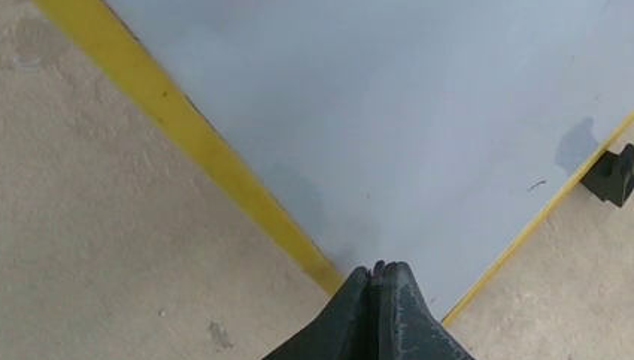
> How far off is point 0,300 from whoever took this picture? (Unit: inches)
9.0 in
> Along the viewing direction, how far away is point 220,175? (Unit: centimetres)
11.1 cm
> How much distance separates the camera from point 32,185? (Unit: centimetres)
23.7 cm
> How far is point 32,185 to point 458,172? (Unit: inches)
6.0 in
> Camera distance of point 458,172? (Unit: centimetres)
16.4 cm
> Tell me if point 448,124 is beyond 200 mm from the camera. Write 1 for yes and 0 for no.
0
